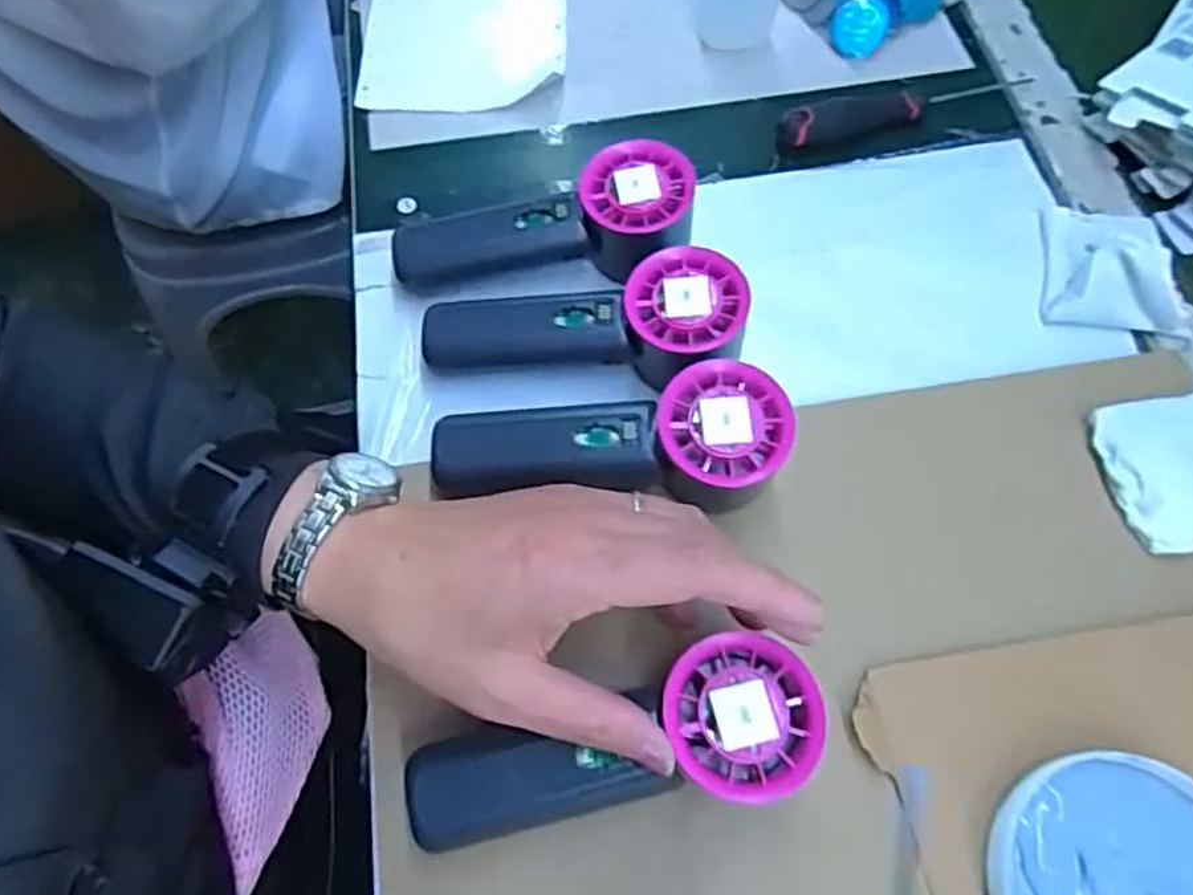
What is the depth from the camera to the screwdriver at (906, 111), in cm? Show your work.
Edge pixels: (776, 129), (1008, 103)
Physical size across the line of sight ≈ 13.9 cm
Size in pixels = √((1008 − 776)² + (129 − 103)²) = 233 px
Focal length ≈ 810 px
Distance = focal length × physical size ÷ size in pixels = 810 × 13.9 ÷ 233 = 48.3 cm
